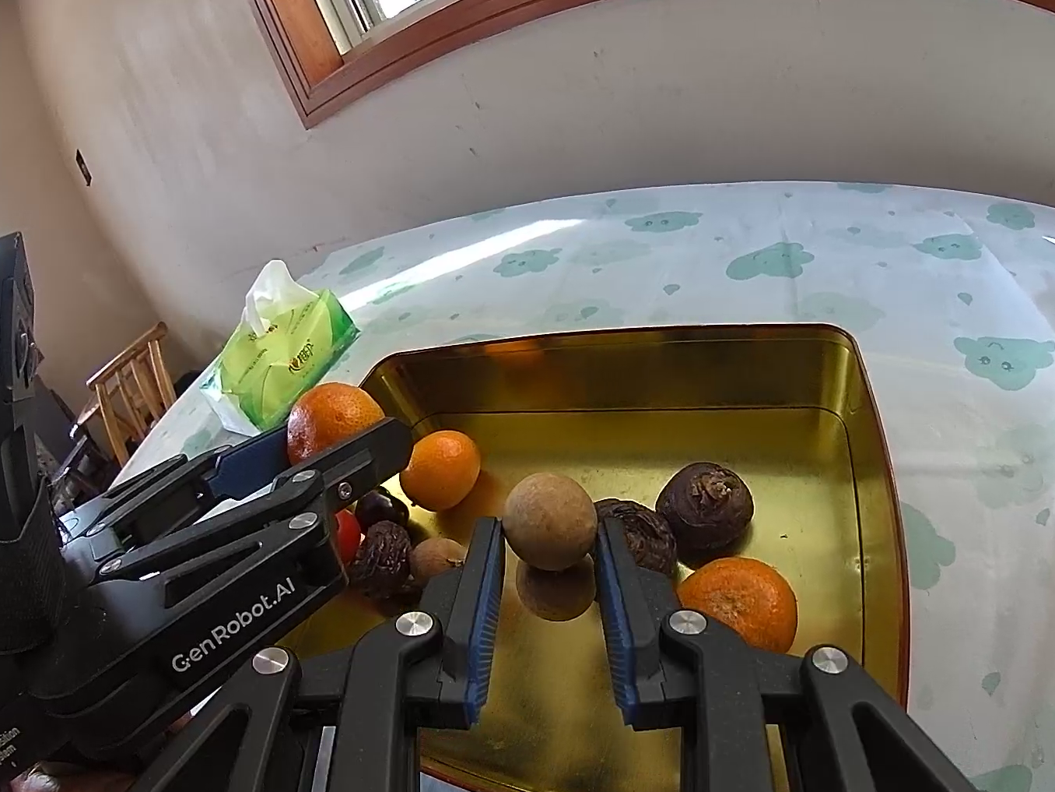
the red tomato at 348,528 is the destination; in depth from the camera, the round tan fruit at 551,514 goes farther
compared to the round tan fruit at 551,514, the red tomato at 348,528 is more to the left in this shot.
